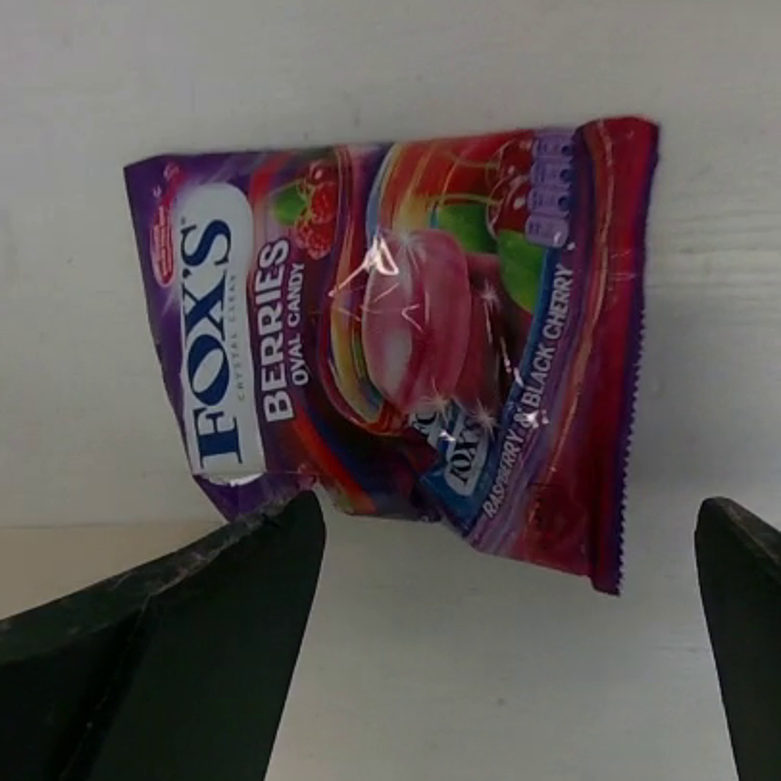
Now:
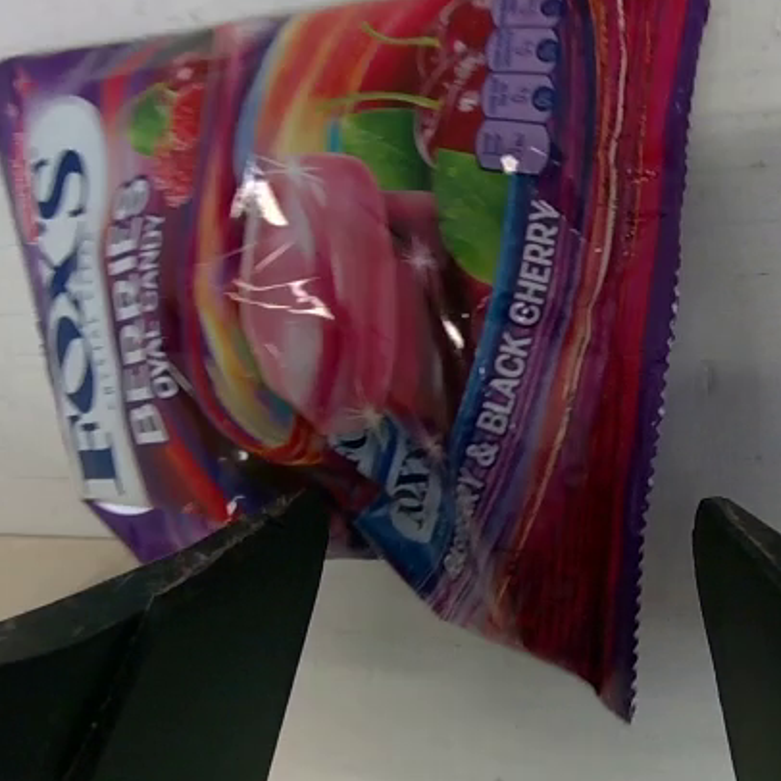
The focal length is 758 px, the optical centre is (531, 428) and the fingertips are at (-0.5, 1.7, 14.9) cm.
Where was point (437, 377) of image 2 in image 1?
[495, 372]
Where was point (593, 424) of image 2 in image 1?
[592, 404]
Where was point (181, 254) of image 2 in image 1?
[322, 288]
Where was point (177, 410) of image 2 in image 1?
[307, 394]
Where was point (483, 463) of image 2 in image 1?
[524, 426]
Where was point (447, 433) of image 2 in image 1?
[499, 408]
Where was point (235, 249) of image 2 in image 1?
[361, 286]
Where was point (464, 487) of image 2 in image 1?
[510, 443]
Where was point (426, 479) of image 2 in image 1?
[475, 446]
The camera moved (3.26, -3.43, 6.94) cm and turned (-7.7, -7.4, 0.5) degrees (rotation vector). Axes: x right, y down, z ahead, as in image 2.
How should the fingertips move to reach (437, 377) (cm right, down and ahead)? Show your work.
In image 1: (495, 372)
Lens distortion: small
Corrected for the turn = (495, 372) rotated by (7.7, 7.4, -0.5) degrees = (593, 267)
Disparity in x = 593 - 437 = 156 px
Pixels from centre = 593 - 531 = 62 px
Depth = (focal length * move right - pixels from centre * move ahead) / disparity = (758 * 3.26 - 62 * 6.94) / 156 = (2471.08 - 430.28) / 156 = 2040.8 / 156 = 13.1 cm
Right of the camera = (x - centre x) * depth / focal length = (437 - 531) * 13.1 / 758 = -1.6 cm
Down from the camera = (y - centre y) * depth / focal length = (377 - 428) * 13.1 / 758 = -0.9 cm
From the fingertips = (right, down, depth) - fingertips = (-1.6, -0.9, 13.1) - (-0.5, 1.7, 14.9) = (-1.1, -2.6, -1.8) cm
Between the fingers? no
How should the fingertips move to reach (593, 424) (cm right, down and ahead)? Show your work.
In image 1: (592, 404)
Lens distortion: small
Corrected for the turn = (592, 404) rotated by (7.7, 7.4, -0.5) degrees = (693, 298)
Disparity in y = 298 - 424 = -126 px
Pixels from centre = 298 - 428 = -130 px
Depth = (focal length * move down - pixels from centre * move ahead) / disparity = (758 * (-3.43) - (-130) * 6.94) / (-126) = (-2599.94 - (-902.2)) / (-126) = -1697.74 / (-126) = 13.5 cm
Right of the camera = (x - centre x) * depth / focal length = (593 - 531) * 13.5 / 758 = 1.1 cm
Down from the camera = (y - centre y) * depth / focal length = (424 - 428) * 13.5 / 758 = -0.1 cm
From the fingertips = (right, down, depth) - fingertips = (1.1, -0.1, 13.5) - (-0.5, 1.7, 14.9) = (1.6, -1.8, -1.4) cm
Between the fingers? no
